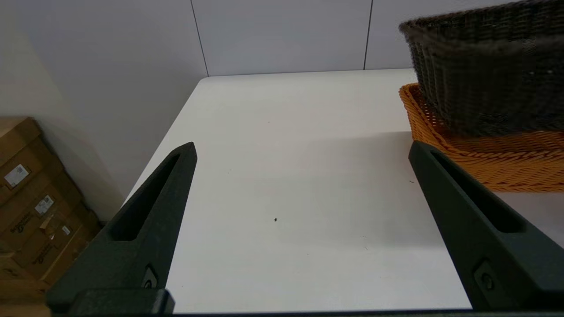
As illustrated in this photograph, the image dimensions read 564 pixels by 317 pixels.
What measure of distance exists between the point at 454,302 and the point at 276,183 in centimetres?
25.3

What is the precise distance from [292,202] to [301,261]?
0.09 meters

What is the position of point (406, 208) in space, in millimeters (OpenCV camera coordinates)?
(157, 61, 372)

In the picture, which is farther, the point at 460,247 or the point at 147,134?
the point at 147,134

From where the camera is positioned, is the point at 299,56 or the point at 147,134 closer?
the point at 299,56

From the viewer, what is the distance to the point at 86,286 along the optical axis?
62 mm

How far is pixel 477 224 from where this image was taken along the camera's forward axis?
0.258ft

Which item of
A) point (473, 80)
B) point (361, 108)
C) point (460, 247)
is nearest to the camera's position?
point (460, 247)

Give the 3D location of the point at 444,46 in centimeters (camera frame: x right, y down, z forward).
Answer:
(15.8, -11.5, 28.1)

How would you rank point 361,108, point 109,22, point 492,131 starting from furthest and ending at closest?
point 109,22 > point 361,108 > point 492,131

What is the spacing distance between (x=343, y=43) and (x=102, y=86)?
2.129 feet

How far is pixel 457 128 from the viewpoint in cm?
34.5

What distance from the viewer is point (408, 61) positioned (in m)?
0.70

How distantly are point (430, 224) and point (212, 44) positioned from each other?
611mm

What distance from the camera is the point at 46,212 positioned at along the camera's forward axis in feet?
3.16

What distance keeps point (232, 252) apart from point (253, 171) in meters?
0.14

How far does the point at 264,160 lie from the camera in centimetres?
46.0

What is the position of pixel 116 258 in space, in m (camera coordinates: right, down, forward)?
(-0.041, 0.023, 0.068)

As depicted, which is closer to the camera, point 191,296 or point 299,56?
point 191,296

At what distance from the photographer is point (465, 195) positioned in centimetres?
8.6

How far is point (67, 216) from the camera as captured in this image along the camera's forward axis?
105.3cm

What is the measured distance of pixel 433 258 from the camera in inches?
12.42

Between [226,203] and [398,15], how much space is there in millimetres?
570
